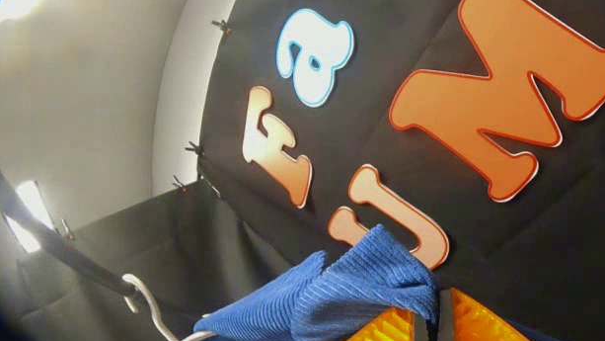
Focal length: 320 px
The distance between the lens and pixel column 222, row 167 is 50.6 in.
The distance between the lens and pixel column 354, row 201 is 31.0 in.
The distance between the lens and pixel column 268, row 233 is 47.6 in.
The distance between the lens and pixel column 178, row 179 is 55.3 in.
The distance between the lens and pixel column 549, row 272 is 19.3 in.
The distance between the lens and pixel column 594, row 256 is 15.9 in.
